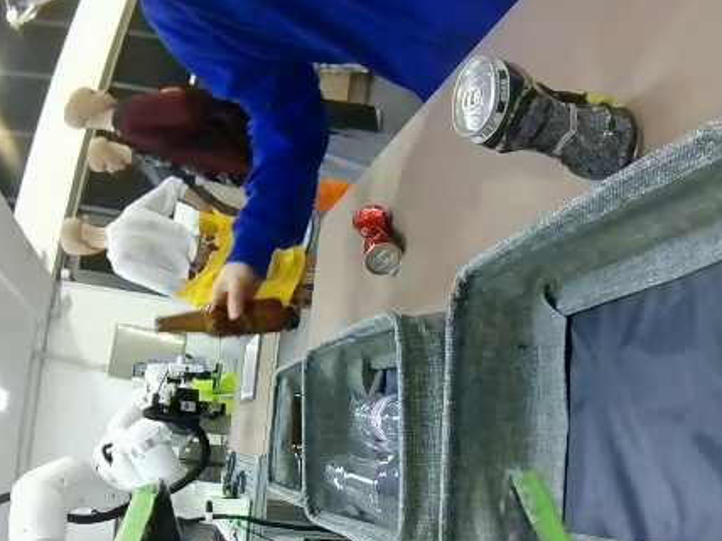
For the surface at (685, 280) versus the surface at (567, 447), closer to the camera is the surface at (685, 280).
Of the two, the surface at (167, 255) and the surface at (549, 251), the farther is the surface at (167, 255).
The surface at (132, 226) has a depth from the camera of 256.9 cm.
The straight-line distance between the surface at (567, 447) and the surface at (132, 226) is 246.7 cm.
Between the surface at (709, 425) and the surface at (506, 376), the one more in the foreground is the surface at (709, 425).
